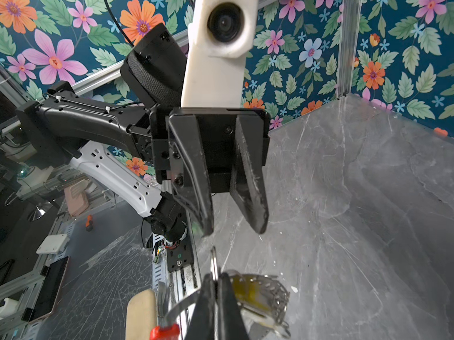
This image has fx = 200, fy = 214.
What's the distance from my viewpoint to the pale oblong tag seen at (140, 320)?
41.5 cm
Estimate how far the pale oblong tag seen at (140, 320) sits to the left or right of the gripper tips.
left: 15.4 cm
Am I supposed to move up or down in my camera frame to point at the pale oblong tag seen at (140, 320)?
down
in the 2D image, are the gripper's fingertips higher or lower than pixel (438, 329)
higher
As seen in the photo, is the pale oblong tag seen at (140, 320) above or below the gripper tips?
below
